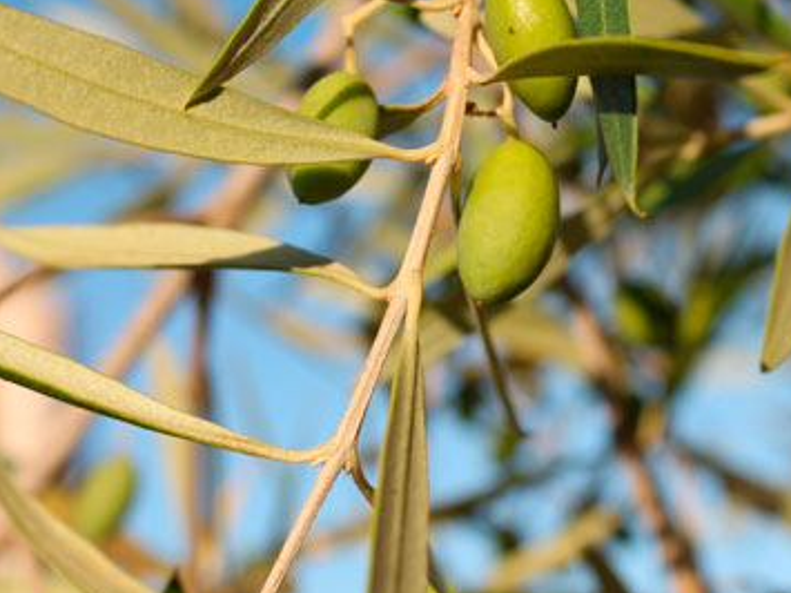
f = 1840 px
the unripe olive located at (509, 224) span across (cm) = 1.0
direct distance the sunlit leaf located at (92, 79)–the unripe olive located at (509, 224) (cm) = 4.9
the sunlit leaf located at (92, 79) observed depth (cm) = 20.4
length estimate for the unripe olive located at (509, 224) (cm) = 1.8
